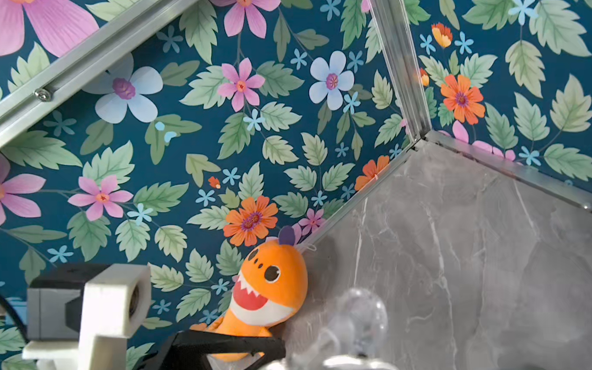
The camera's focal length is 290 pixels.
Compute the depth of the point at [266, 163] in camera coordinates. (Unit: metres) 0.515 metres
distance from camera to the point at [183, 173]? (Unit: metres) 0.467 metres
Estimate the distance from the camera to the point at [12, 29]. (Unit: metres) 0.338 metres
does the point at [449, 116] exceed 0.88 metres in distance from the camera no
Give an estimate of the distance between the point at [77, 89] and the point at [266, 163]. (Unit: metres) 0.260 metres
